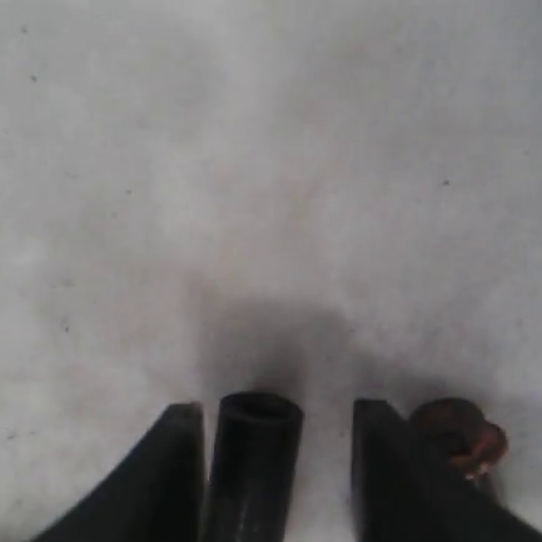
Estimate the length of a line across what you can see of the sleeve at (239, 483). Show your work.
Real span ≈ 1.7 cm
Endpoints: (210, 479), (291, 491)
Span in the image = √((291 − 210)² + (491 − 479)²) = 82 px
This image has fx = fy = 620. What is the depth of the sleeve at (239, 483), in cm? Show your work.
Distance from the camera = focal length × real span ÷ span in the image = 620 × 1.7 ÷ 82 = 12.9 cm
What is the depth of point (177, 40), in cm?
14.0
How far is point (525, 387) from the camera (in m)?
0.137
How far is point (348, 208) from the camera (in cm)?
13.9
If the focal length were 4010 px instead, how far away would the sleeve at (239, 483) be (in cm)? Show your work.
Distance from the camera = focal length × real span ÷ span in the image = 4010 × 1.7 ÷ 82 = 83.1 cm
